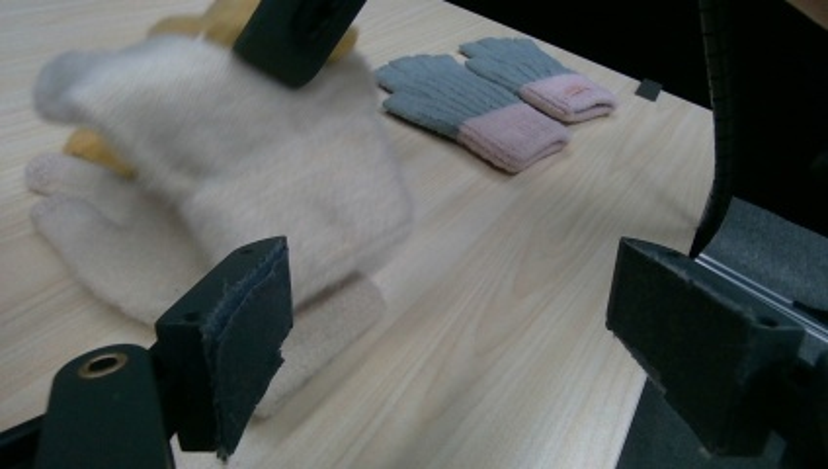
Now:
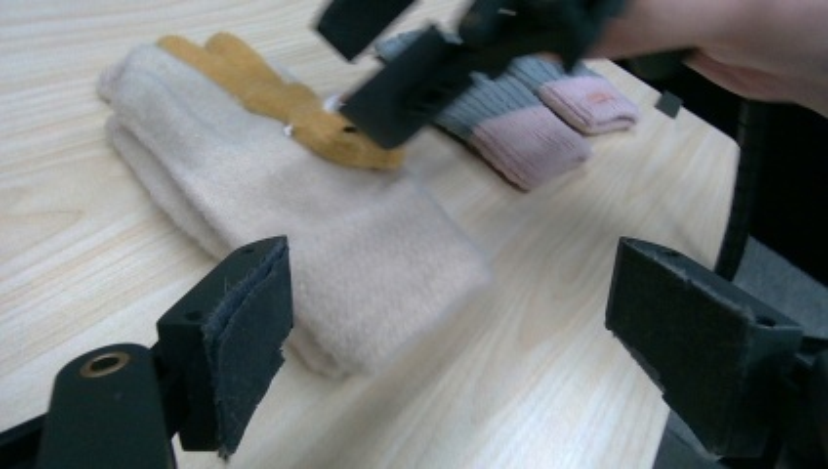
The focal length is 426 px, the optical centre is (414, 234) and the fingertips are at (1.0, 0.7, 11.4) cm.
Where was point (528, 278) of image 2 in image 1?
[519, 242]
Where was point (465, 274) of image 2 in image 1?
[462, 243]
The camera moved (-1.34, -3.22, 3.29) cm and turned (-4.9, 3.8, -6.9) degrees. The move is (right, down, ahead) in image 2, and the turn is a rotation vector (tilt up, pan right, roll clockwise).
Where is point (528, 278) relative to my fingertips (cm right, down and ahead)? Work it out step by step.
Same point in image 1: (519, 242)
Lens distortion: small
Without the rotation = (519, 242) rotated by (4.9, -3.8, 6.9) degrees = (490, 216)
Parallax in y = 216 - 278 = -62 px
Pixels from centre = 216 - 234 = -18 px
Depth = (focal length × move down - pixels from centre × move ahead) / parallax = (426 × (-3.22) - (-18) × 3.29) / (-62) = (-1371.72 - (-59.22)) / (-62) = -1312.5 / (-62) = 21.2 cm
Right of the camera = (x - centre x) × depth / focal length = (528 - 414) × 21.2 / 426 = 5.7 cm
Down from the camera = (y - centre y) × depth / focal length = (278 - 234) × 21.2 / 426 = 2.2 cm
From the fingertips = (right, down, depth) - fingertips = (5.7, 2.2, 21.2) - (1.0, 0.7, 11.4) = (4.7, 1.5, 9.8) cm
Between the fingers? no
